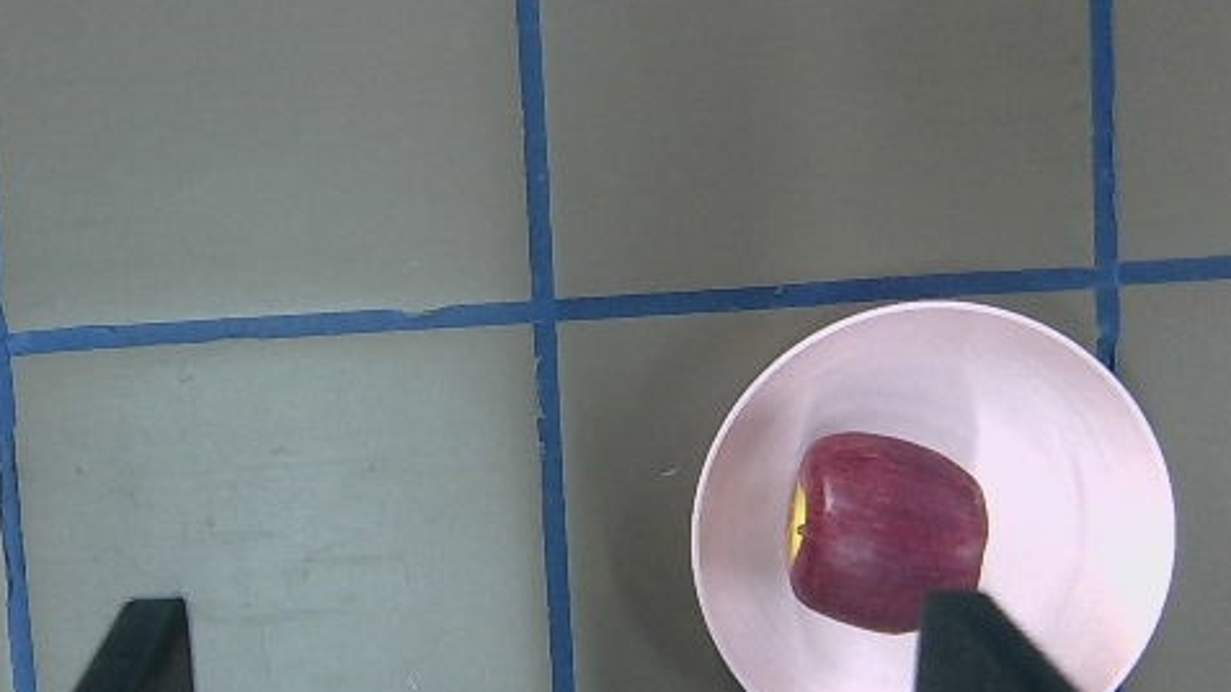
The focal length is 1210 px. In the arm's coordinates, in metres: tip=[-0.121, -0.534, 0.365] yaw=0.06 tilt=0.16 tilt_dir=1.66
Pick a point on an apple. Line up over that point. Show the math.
Apple: pixel (889, 520)
Going straight down, the gripper lands at: (516, 386)
Offset right in the image ≈ 0.138 m
Offset up in the image ≈ -0.045 m
Image right, in the arm's axes = (cos(yaw), sin(yaw)) = (cos(0.06), sin(0.06)) = (0.998, 0.060)
Image up, in the arm's axes = (-sin(yaw), cos(yaw)) = (-0.060, 0.998)
Move = offset right × image right + offset up × image up = 0.138 × (0.998, 0.060) + (-0.045) × (-0.060, 0.998) = (0.140, -0.037) m
Target = tip + move = (-0.121, -0.534) + (0.140, -0.037) = (0.019, -0.571) m
Length of the move = √(0.140² + (-0.037)²) = 0.145 m
Lined up before the move (within 0.02 m)? 0.145 ≥ 0.02, so no
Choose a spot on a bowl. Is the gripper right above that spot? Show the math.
Bowl: pixel (974, 383)
Going straight down, the gripper lands at: (516, 386)
Offset right in the image ≈ 0.194 m
Offset up in the image ≈ 0.000 m
Image right, in the arm's axes = (cos(yaw), sin(yaw)) = (cos(0.06), sin(0.06)) = (0.998, 0.060)
Image up, in the arm's axes = (-sin(yaw), cos(yaw)) = (-0.060, 0.998)
Move = offset right × image right + offset up × image up = 0.194 × (0.998, 0.060) + 0.000 × (-0.060, 0.998) = (0.194, 0.012) m
Target = tip + move = (-0.121, -0.534) + (0.194, 0.012) = (0.073, -0.522) m
Length of the move = √(0.194² + 0.012²) = 0.194 m
Lined up (within 0.02 m)? 0.194 ≥ 0.02, so no
